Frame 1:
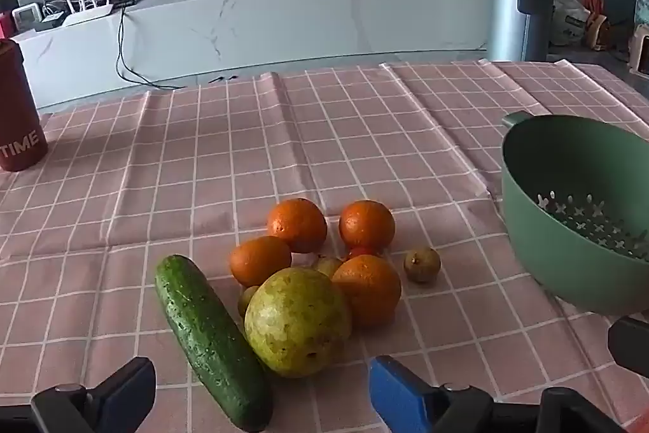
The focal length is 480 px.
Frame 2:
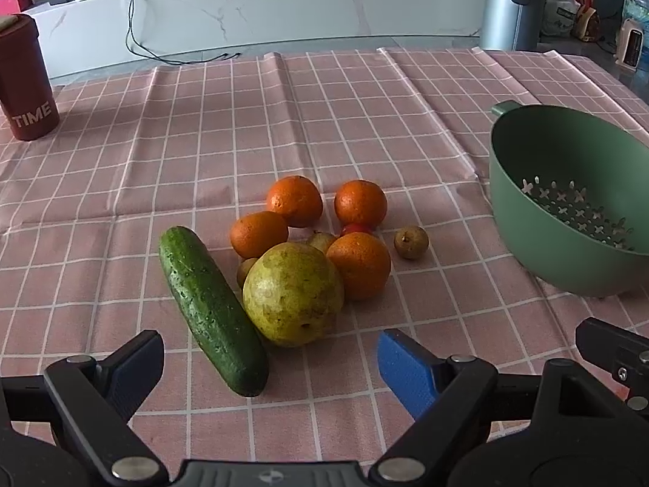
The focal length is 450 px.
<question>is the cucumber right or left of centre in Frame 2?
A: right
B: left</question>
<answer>B</answer>
